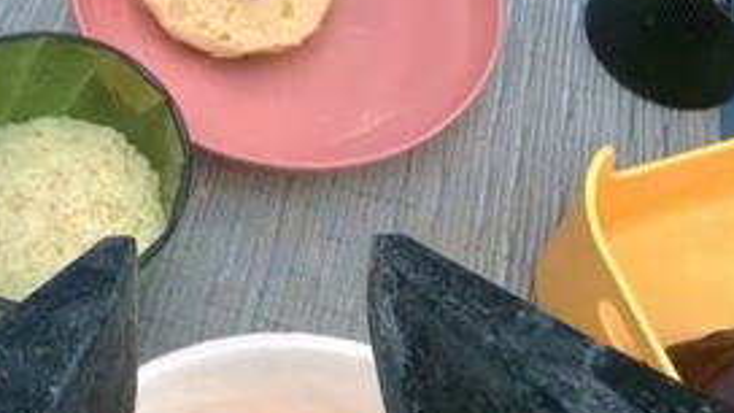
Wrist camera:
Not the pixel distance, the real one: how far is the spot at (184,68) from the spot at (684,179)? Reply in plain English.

The estimated distance from the spot at (684,179) to the spot at (184,68) is 21.5 cm.

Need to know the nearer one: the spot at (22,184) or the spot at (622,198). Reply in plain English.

In the depth comparison of the spot at (22,184) and the spot at (622,198), the closer one is the spot at (22,184).

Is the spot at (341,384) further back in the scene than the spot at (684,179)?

nope

